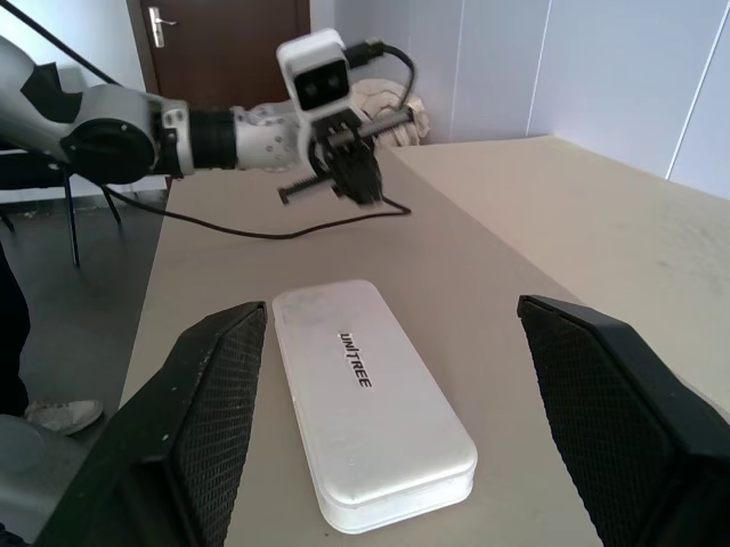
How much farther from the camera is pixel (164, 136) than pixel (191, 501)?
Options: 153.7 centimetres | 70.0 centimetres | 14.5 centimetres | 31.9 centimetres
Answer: 31.9 centimetres
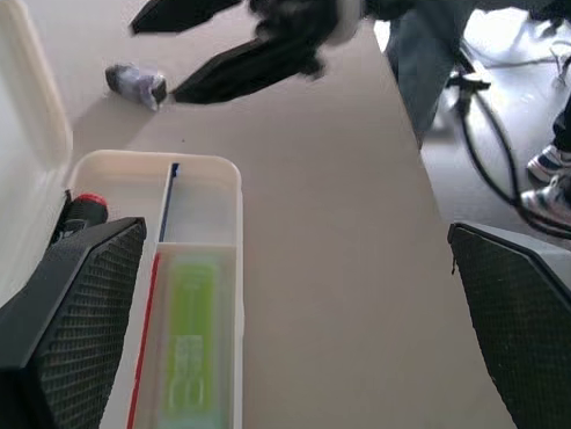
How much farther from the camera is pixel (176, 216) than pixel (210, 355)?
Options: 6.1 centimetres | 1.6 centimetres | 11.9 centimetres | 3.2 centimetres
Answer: 6.1 centimetres
